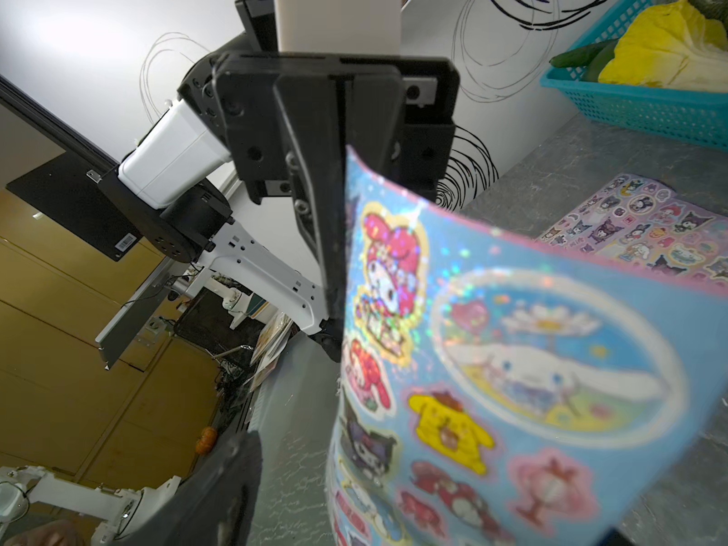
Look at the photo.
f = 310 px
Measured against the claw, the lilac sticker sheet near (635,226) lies right.
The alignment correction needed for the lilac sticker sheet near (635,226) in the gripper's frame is 31.5 centimeters to the right and 3.3 centimeters down.
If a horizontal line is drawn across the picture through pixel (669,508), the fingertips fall above it.
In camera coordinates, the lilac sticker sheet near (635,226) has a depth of 37.4 centimeters.
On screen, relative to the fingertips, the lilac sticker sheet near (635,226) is higher.
